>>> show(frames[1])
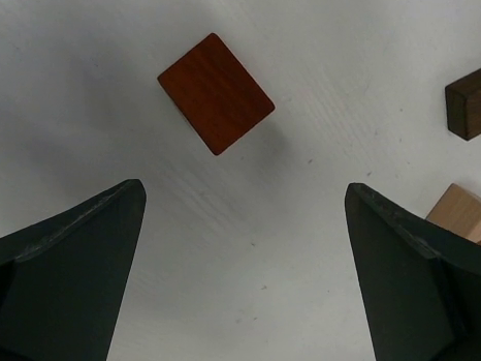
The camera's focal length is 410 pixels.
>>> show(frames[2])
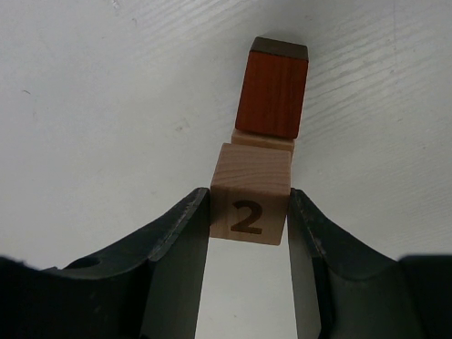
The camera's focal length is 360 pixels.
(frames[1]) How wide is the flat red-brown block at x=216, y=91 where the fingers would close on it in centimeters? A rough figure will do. roughly 4 centimeters
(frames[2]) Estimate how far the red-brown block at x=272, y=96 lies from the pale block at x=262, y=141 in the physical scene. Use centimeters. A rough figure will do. They're about 2 centimeters apart.
